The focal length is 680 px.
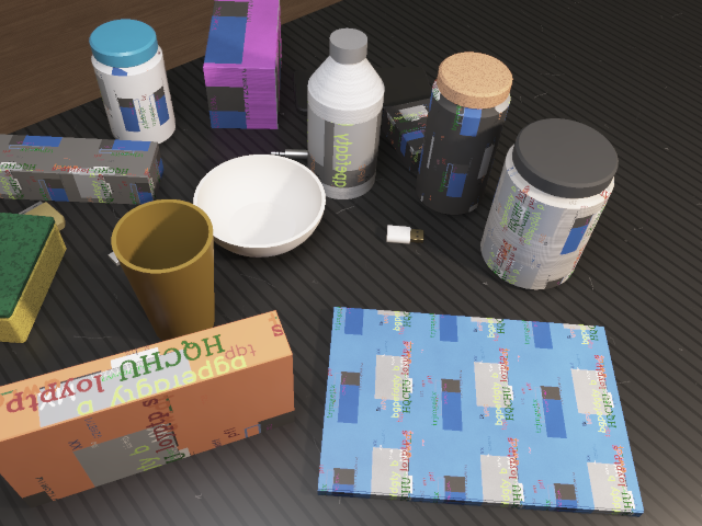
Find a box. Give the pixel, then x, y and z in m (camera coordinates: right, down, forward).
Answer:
(137, 409), at (-0.124, 0.085, 0.397)

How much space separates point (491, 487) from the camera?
0.45 meters

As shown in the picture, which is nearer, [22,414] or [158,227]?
[22,414]

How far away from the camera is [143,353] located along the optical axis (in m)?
0.41

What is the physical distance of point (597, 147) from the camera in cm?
50.3

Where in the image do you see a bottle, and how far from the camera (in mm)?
(344, 117), 555 mm

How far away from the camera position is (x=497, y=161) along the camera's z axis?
2.207 feet

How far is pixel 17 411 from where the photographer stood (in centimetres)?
38.1

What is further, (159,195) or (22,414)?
(159,195)

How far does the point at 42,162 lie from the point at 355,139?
0.27m

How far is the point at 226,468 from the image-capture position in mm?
461

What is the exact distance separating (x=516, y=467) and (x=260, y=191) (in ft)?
1.06

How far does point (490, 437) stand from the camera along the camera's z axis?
1.556 feet

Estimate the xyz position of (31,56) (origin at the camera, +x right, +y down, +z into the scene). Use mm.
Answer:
(-838, -542, 1792)

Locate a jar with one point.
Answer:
[547, 202]

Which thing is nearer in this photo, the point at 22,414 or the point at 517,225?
the point at 22,414

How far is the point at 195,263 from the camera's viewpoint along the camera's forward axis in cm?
44.5

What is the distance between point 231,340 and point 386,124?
339 mm

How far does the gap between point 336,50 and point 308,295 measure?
19.6 centimetres

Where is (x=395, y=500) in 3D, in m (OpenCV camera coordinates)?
(0.030, 0.158, 0.452)
